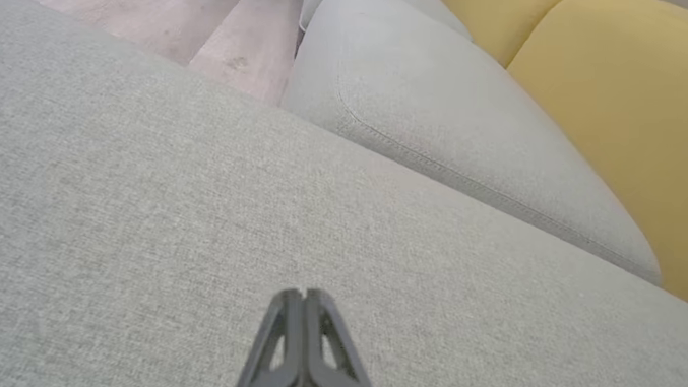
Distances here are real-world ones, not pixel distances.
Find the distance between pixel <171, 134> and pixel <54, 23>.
0.15 metres
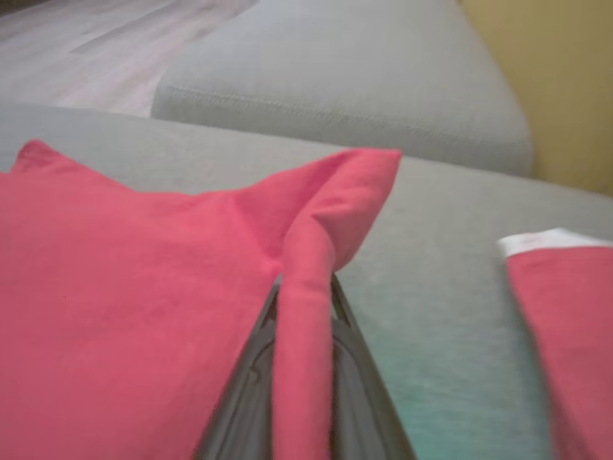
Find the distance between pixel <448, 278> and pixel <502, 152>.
0.32 metres
